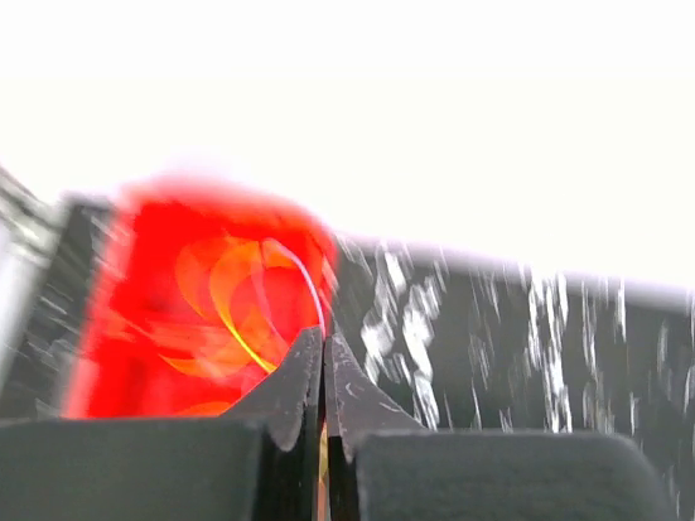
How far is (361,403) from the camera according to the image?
9.2 cm

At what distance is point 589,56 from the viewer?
0.828ft

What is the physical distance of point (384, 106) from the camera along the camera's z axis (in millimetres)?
306

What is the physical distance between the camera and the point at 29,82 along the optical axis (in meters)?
0.327

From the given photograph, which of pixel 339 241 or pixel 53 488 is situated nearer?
pixel 53 488

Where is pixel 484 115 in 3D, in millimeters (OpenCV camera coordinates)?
(83, -88, 302)

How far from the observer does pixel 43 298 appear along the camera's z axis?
0.452 meters

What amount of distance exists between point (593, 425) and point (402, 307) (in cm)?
21.5

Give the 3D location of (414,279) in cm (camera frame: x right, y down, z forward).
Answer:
(6.8, 2.0, 50.6)

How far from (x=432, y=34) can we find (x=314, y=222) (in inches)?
9.16

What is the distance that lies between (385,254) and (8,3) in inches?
14.14

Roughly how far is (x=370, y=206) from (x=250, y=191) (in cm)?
10.4

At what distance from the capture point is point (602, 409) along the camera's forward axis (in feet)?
1.571

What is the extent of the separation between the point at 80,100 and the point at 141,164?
0.260 feet

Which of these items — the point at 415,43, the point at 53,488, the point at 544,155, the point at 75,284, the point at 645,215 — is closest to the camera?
the point at 53,488

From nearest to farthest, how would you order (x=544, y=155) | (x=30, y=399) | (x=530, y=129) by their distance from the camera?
(x=530, y=129), (x=544, y=155), (x=30, y=399)

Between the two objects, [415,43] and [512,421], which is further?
[512,421]

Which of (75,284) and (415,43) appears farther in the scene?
(75,284)

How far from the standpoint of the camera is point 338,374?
0.108 metres

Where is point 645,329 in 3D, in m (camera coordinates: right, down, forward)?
(0.312, 0.073, 0.518)

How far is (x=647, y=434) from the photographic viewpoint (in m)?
0.475

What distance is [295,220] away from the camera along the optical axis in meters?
0.444

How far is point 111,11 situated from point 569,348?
1.569ft
